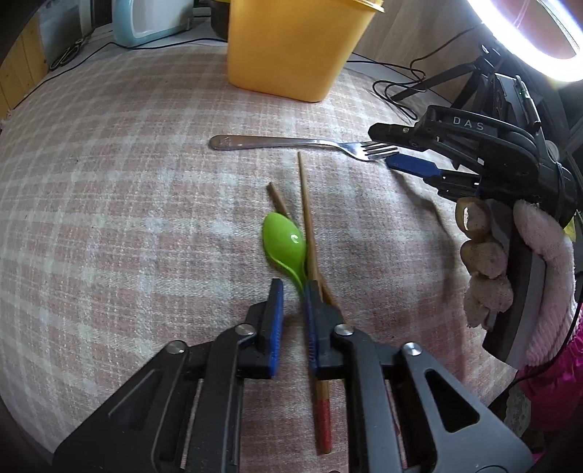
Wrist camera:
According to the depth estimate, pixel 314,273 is 0.14 m from the camera.
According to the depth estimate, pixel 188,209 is 0.14 m from the camera.
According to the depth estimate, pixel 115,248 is 0.11 m from the camera.
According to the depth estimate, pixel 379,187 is 0.19 m from the camera.
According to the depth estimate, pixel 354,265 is 0.15 m from the camera.
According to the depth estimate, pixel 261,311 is 0.09 m from the camera.
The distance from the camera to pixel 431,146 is 0.13 m.
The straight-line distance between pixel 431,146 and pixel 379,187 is 0.07 m.
